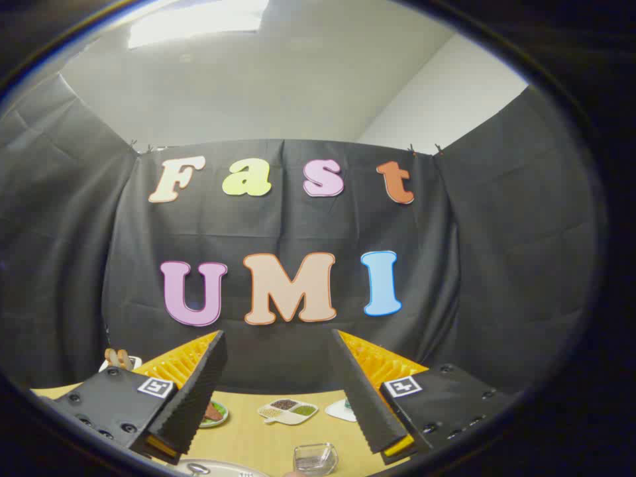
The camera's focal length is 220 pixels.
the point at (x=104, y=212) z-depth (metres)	0.685
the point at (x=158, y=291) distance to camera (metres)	0.694
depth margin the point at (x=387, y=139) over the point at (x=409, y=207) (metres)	1.023
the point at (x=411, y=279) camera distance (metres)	0.869
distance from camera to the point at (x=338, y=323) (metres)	0.773
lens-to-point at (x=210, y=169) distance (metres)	0.934
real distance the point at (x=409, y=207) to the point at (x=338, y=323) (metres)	0.699
